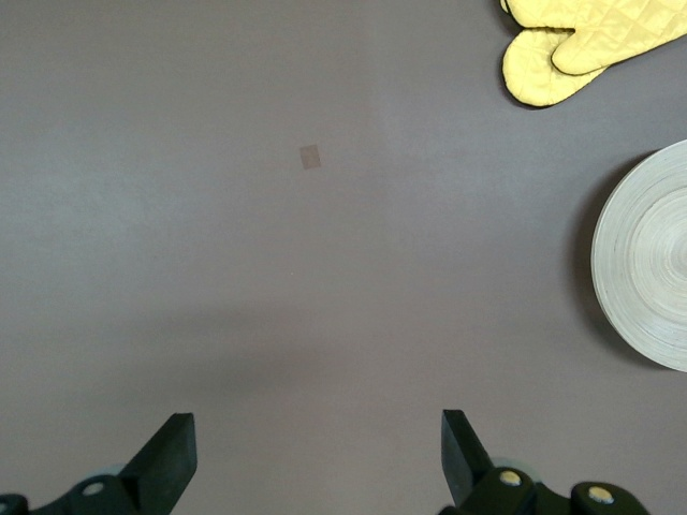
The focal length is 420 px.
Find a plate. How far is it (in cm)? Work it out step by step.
Location: (640, 235)
Endpoints: (639, 164), (639, 351)
Span in pixels = 351 − 164 = 187 px
Physical span ≈ 23.5 cm
Depth = focal length × physical span / span in pixels = 420 × 23.5 / 187 = 52.8 cm
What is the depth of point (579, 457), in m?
0.577
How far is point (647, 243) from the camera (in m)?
0.534
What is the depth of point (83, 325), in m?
0.580
